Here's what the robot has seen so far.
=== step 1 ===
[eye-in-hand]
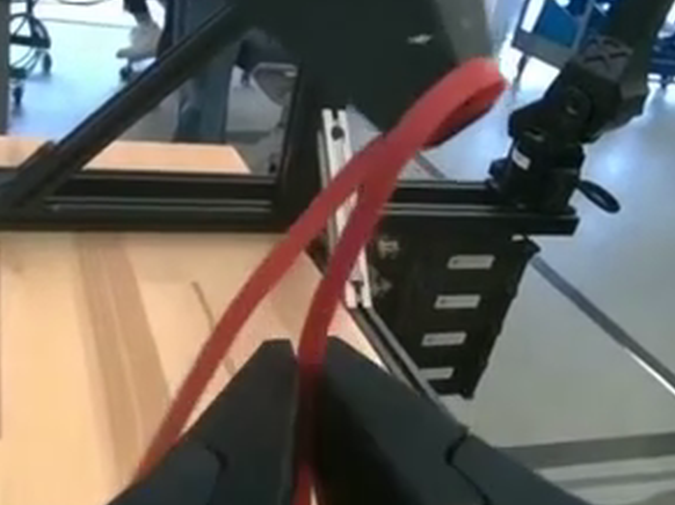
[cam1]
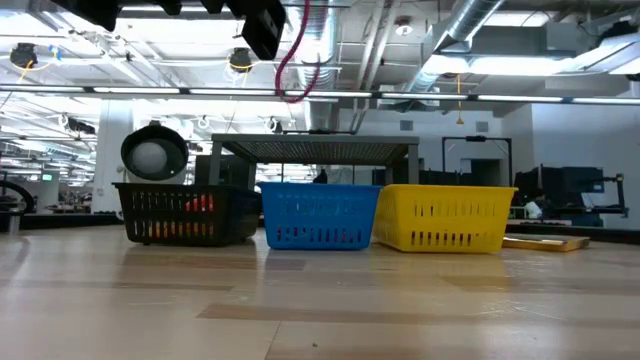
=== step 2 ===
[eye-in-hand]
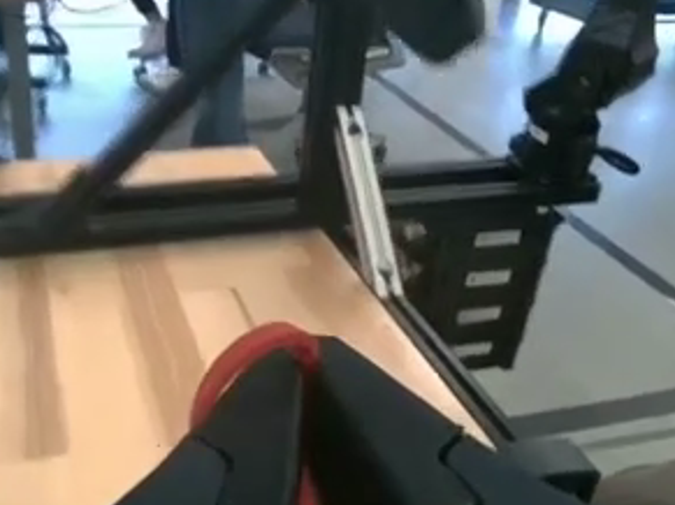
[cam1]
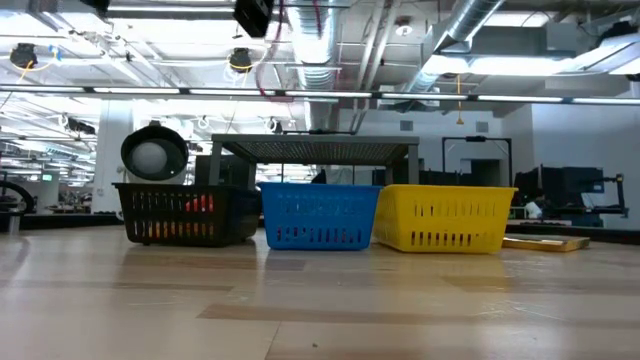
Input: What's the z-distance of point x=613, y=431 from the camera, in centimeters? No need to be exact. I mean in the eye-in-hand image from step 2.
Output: 179 cm
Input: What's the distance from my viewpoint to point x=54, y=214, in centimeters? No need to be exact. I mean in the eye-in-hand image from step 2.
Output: 56 cm
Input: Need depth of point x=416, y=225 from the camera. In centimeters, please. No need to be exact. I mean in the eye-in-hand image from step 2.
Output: 68 cm
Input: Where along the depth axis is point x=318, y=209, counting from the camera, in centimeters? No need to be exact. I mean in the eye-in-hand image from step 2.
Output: 64 cm
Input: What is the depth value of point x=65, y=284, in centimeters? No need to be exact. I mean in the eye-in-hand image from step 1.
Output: 49 cm
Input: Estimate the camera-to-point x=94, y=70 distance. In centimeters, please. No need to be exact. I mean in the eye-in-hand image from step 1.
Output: 336 cm
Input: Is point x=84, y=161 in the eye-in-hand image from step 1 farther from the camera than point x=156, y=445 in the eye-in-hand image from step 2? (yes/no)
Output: Yes
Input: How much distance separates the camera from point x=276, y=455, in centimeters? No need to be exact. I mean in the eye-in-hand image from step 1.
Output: 7 cm
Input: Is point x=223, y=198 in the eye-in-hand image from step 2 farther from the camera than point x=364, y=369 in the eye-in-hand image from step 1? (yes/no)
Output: Yes
